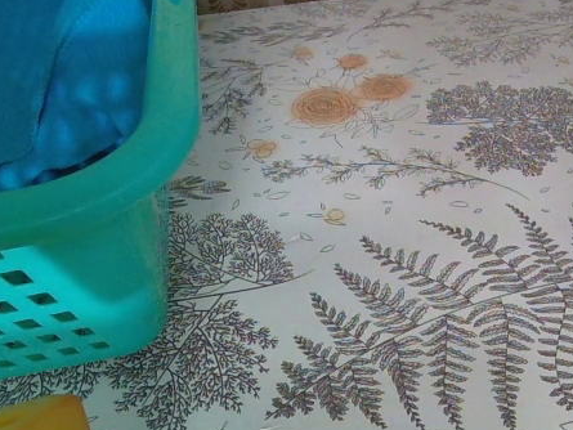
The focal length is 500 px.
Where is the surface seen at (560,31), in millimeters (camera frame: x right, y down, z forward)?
(196, -131, 345)

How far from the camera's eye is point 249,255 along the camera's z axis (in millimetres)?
224

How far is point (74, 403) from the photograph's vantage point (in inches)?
3.70

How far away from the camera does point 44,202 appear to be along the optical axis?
0.100m

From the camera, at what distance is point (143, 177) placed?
0.352 ft

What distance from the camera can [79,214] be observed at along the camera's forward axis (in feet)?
0.332

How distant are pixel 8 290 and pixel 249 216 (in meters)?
0.124

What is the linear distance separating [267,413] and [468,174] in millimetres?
153

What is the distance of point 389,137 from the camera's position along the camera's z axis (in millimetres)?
275

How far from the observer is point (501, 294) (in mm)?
195

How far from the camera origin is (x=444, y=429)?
160mm

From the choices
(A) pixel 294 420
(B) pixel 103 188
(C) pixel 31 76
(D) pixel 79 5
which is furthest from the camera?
(C) pixel 31 76

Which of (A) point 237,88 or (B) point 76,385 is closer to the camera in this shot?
(B) point 76,385

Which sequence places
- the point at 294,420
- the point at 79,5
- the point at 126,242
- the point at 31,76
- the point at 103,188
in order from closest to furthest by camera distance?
the point at 103,188, the point at 126,242, the point at 294,420, the point at 79,5, the point at 31,76

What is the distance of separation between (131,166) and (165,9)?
7.5cm

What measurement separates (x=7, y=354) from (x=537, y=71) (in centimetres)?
31.9

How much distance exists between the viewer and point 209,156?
10.94 inches

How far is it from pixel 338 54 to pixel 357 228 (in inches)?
6.52

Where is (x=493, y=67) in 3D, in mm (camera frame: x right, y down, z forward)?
(135, -96, 318)

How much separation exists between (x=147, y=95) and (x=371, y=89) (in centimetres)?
21.2

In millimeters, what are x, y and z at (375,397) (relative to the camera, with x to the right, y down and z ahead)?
(31, 64, 171)

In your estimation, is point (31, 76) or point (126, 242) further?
point (31, 76)
